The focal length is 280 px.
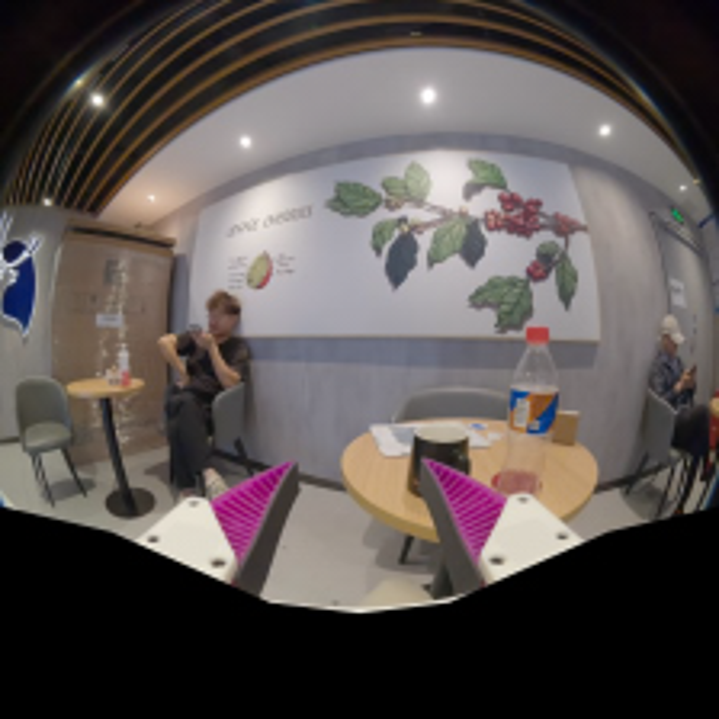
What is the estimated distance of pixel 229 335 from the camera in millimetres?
1823

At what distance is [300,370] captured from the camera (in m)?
1.78

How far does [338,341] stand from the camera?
1.69m

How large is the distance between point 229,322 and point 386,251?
1.09 metres

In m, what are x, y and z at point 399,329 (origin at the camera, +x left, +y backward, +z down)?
(-0.222, -1.547, -0.163)

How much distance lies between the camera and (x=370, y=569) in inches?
41.10

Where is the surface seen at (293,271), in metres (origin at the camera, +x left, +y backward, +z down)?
(0.424, -1.714, -0.560)

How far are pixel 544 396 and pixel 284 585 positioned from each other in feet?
4.09

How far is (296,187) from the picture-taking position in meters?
1.68

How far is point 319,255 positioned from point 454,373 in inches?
42.24

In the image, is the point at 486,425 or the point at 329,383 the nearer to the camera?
the point at 486,425

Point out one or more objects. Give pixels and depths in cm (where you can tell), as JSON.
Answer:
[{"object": "person", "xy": [216, 361], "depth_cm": 155.5}, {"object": "grey chair", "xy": [43, 422]}, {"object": "small round high table", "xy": [110, 396]}, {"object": "round wooden table", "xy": [386, 483], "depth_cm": 44.2}]

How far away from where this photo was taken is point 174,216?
6.897 ft

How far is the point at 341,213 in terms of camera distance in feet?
5.23

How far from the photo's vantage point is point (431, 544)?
1212 mm

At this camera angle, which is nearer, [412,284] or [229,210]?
[412,284]

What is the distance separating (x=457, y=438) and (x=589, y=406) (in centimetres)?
153.2

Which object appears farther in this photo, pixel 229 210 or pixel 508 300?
pixel 229 210
